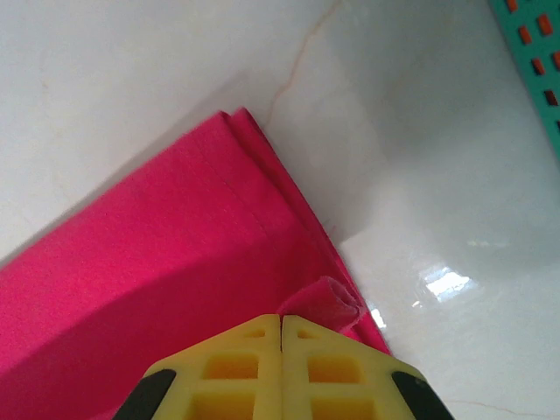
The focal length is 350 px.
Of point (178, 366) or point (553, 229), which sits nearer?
point (178, 366)

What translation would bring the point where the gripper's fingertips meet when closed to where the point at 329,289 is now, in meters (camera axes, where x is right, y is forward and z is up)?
(0.015, 0.014, 0.009)

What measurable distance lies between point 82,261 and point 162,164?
0.191ft

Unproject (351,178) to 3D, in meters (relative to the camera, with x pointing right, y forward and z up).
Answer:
(0.029, 0.137, 0.012)

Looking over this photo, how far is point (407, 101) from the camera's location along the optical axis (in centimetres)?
13.0

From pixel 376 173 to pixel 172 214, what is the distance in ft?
0.279

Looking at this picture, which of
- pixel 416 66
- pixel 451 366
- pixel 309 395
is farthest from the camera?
pixel 451 366

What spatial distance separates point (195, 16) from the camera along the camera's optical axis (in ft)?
0.428

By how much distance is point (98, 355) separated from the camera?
0.161 metres

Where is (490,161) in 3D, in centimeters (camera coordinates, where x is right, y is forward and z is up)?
(8.2, 13.2, 1.9)

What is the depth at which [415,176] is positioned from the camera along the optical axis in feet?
0.443

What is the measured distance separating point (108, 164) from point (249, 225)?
0.066 meters

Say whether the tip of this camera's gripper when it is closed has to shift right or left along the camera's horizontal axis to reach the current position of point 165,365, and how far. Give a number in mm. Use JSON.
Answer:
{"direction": "left", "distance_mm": 23}

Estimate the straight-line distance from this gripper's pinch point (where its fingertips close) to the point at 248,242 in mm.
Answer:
54

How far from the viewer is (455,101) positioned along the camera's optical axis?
0.128m

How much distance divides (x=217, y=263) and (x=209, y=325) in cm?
2.9

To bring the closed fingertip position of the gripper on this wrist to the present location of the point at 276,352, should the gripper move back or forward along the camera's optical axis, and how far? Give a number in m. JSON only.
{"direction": "back", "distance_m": 0.023}

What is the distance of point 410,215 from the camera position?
13.8 cm

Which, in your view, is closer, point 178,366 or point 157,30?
point 178,366

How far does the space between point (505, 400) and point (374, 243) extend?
92 millimetres

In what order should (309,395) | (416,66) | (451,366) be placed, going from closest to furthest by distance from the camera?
(309,395) < (416,66) < (451,366)

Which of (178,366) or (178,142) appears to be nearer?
(178,366)

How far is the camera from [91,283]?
15.4 cm

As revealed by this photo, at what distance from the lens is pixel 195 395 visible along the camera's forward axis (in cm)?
5.8

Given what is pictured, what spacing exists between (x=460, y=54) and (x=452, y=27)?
1.0 centimetres

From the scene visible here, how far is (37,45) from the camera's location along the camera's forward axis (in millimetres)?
138

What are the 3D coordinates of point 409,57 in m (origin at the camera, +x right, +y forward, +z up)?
(0.049, 0.127, 0.057)
